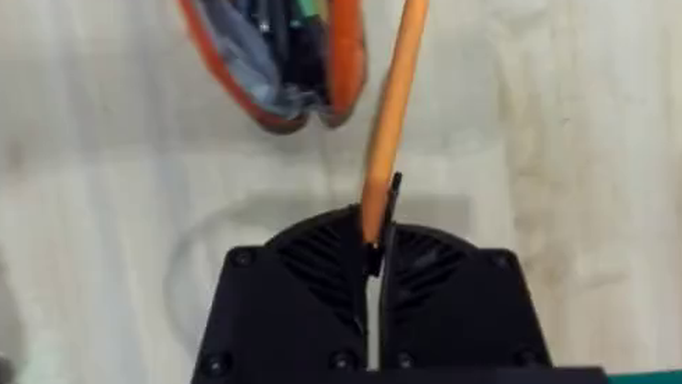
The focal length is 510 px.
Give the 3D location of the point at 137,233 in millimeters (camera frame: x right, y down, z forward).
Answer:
(-141, 29, 364)

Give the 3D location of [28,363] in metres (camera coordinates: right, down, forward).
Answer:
(-0.216, 0.119, 0.369)

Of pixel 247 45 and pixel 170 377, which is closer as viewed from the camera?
pixel 247 45

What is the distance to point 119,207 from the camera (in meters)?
0.36

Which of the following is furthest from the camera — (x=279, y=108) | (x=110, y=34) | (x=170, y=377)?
(x=170, y=377)

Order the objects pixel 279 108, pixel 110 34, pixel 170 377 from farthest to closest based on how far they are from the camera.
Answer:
pixel 170 377
pixel 110 34
pixel 279 108

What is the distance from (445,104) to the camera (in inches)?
14.51

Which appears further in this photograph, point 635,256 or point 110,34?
point 635,256

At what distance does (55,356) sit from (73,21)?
230 mm

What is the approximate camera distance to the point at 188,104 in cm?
35.6

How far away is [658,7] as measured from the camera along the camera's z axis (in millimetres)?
372

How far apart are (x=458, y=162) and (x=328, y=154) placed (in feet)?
0.32

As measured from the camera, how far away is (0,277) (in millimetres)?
362

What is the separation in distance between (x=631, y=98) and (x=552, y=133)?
0.07 metres

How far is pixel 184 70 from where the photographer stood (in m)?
0.35

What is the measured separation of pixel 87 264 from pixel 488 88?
31.1 centimetres

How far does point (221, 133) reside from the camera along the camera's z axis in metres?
0.36

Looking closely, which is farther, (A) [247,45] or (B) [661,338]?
(B) [661,338]

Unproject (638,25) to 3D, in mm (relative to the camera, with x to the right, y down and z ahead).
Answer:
(225, -126, 372)

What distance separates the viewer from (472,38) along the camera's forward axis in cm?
36.4

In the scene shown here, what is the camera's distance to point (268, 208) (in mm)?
368

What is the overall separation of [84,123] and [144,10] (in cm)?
8.6

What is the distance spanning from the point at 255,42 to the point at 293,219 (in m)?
0.13
